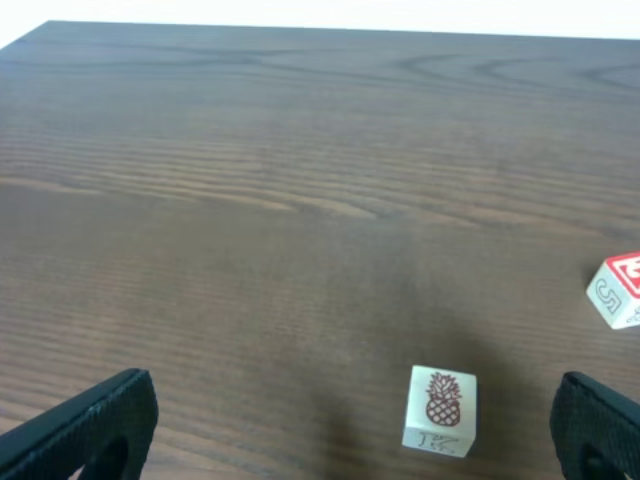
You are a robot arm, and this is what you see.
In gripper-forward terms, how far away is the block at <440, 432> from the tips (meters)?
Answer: 0.061 m
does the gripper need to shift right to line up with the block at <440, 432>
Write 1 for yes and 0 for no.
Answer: 1
